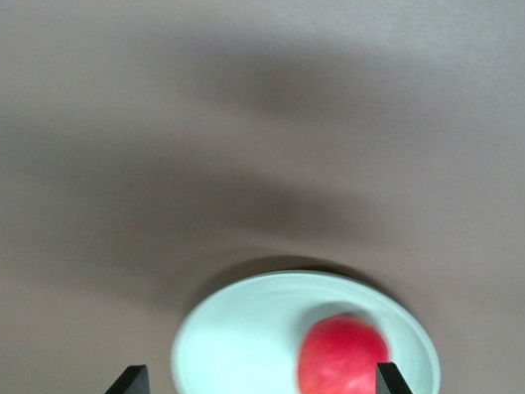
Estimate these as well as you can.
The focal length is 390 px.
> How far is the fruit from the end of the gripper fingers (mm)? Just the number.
122
